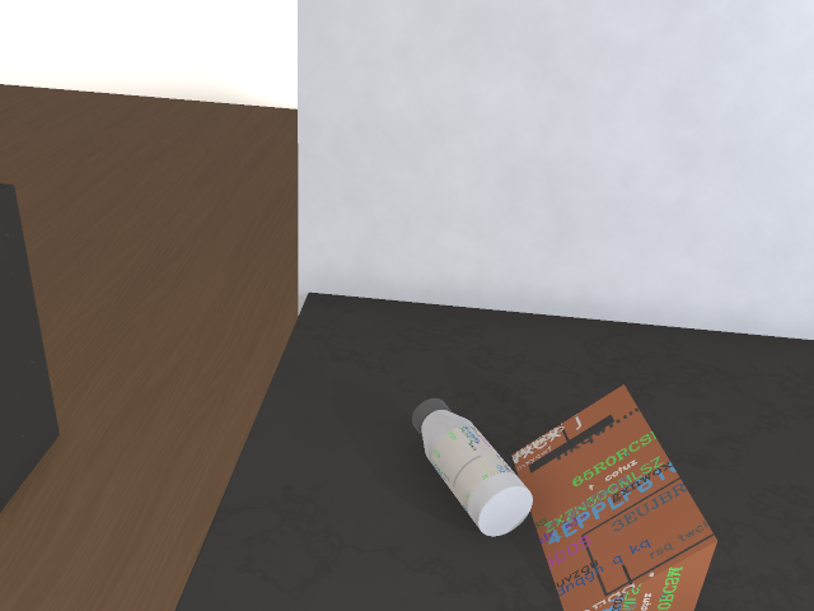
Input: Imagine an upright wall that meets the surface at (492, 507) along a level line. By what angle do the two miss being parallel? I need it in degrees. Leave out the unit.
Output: 1
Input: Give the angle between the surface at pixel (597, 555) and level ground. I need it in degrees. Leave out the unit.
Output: 40
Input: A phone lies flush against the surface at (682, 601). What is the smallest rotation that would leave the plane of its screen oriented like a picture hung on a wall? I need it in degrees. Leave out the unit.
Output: 0
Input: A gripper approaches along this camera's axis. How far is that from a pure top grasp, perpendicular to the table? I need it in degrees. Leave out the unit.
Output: 62
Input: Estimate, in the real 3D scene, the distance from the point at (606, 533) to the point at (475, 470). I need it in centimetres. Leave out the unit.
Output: 9.3
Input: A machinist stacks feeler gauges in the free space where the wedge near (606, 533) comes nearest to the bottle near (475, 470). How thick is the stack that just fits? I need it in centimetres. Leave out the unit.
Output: 1.3
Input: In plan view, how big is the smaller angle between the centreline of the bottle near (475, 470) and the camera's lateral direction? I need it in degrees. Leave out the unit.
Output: 65
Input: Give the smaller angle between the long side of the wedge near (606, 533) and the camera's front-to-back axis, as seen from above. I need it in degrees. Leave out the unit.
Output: 8
